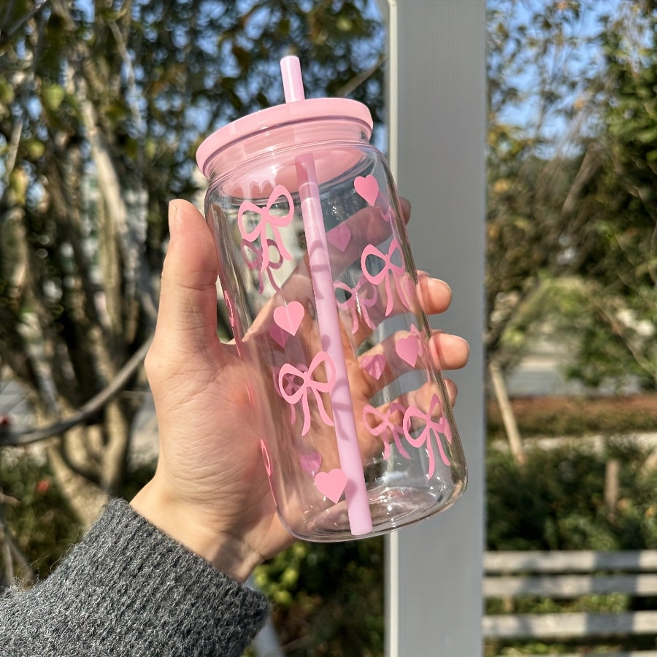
grip width for the pink straw near (328, 319):
0.8cm
grip width for the glass tumbler near (328, 321):
6.9cm
longest extent of the glass tumbler near (328, 321):
16.4cm
